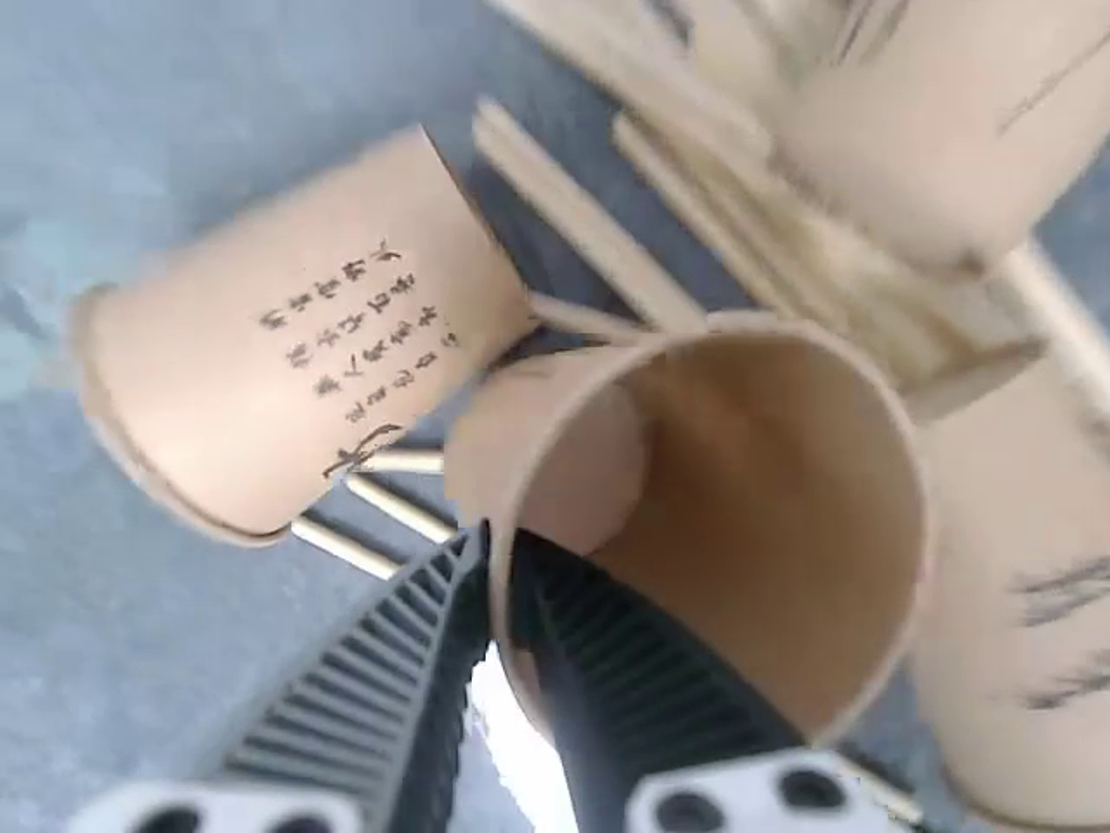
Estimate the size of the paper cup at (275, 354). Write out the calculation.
Physical span ≈ 8.8 cm
Edges: (116, 459), (479, 221)
Span in pixels = √((479 - 116)² + (459 - 221)²) = 434 px
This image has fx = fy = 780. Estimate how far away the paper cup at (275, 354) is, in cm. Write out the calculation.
Depth = focal length × physical span / span in pixels = 780 × 8.8 / 434 = 15.8 cm
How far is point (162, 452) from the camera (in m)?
0.159
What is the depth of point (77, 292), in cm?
22.6
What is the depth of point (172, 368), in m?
0.157
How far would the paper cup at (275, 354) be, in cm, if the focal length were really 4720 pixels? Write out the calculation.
Depth = focal length × physical span / span in pixels = 4720 × 8.8 / 434 = 95.7 cm
